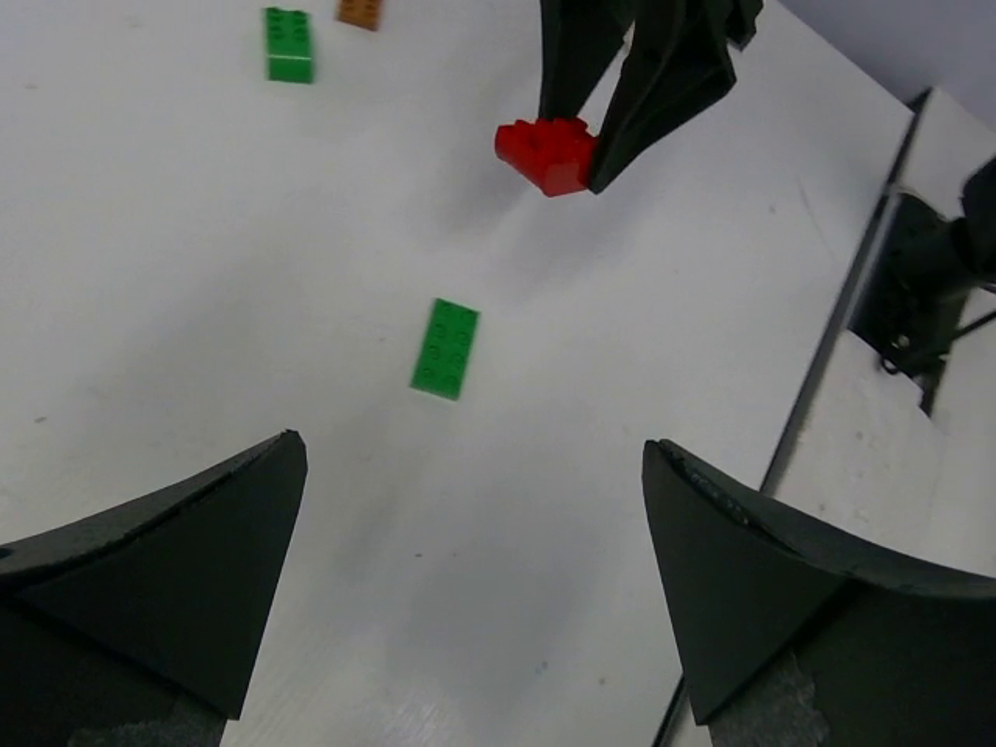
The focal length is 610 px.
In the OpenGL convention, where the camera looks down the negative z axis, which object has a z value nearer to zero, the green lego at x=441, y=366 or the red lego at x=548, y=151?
the red lego
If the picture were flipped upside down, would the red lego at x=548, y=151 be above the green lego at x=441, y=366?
no
